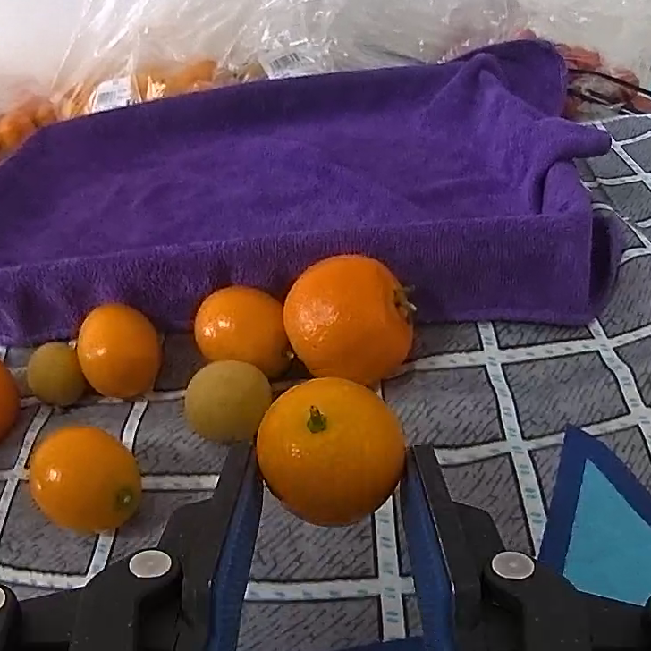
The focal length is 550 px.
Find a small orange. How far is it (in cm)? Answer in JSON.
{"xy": [328, 440], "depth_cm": 10.3}
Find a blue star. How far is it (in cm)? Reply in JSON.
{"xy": [631, 557], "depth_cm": 12.2}
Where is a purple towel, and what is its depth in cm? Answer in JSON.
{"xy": [443, 173], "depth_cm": 27.7}
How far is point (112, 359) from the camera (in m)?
0.18
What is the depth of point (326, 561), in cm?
13.8
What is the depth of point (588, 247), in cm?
18.2
